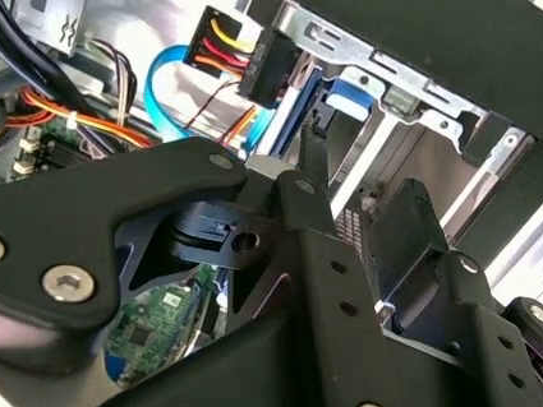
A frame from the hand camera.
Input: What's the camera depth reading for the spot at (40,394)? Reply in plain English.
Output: About 67 mm.
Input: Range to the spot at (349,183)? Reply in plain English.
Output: Estimated at 211 mm.
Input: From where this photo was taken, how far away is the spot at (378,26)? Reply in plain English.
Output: The spot at (378,26) sits about 162 mm away.
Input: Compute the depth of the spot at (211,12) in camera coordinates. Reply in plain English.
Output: 194 mm.
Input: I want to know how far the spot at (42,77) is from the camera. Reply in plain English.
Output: Depth: 263 mm.
